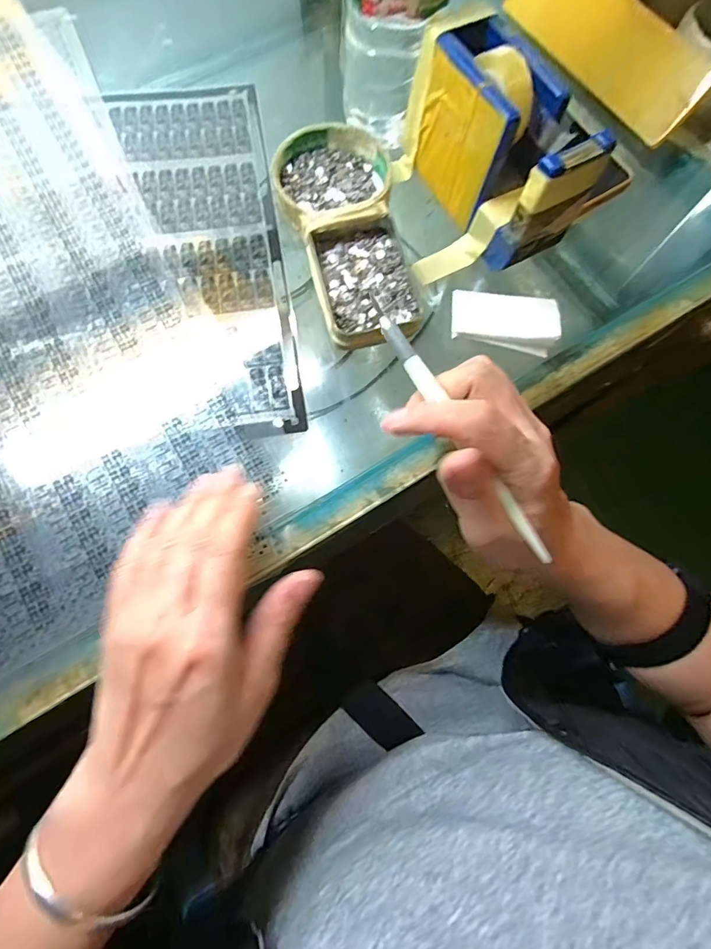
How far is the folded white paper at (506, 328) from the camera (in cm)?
29.1
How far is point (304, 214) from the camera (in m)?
0.307
